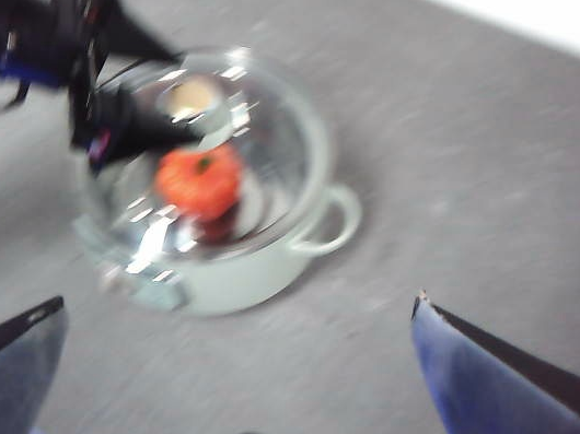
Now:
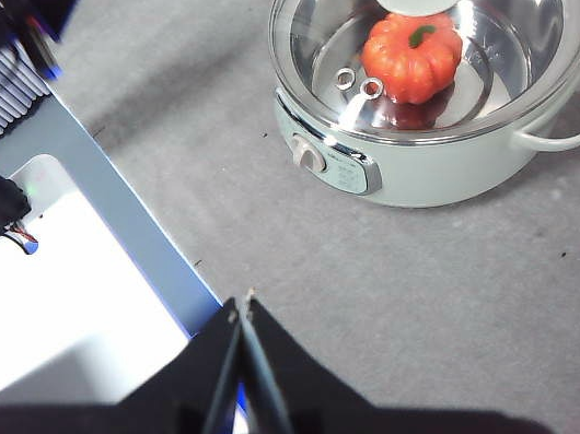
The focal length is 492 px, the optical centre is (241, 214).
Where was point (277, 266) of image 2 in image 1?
[100, 397]
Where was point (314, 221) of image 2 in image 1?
[135, 341]
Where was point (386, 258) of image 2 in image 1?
[208, 367]
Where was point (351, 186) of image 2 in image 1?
[161, 305]
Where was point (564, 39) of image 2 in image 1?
[314, 162]
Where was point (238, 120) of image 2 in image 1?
[45, 248]
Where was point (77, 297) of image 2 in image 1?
out of view
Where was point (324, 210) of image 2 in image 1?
[143, 328]
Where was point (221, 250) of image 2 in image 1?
hidden
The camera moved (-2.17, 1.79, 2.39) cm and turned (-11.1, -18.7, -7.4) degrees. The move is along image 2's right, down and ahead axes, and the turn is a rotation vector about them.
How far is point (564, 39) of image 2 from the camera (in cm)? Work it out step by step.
In image 1: (314, 162)
Lens distortion: small
With the camera's turn undone = (314, 162) rotated by (11.1, 18.7, 7.4) degrees = (515, 73)
Parallax in x = 515 - 564 = -49 px
Pixels from centre = 515 - 241 = 274 px
Depth = (focal length * move right - pixels from centre * move ahead) / parallax = (492 * (-2.17) - 274 * 2.39) / (-49) = (-1067.64 - 654.86) / (-49) = -1722.5 / (-49) = 35.2 cm
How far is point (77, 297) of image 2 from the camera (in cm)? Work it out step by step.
In image 1: out of view, so can't triangulate
Depth by eye: about 52.6 cm
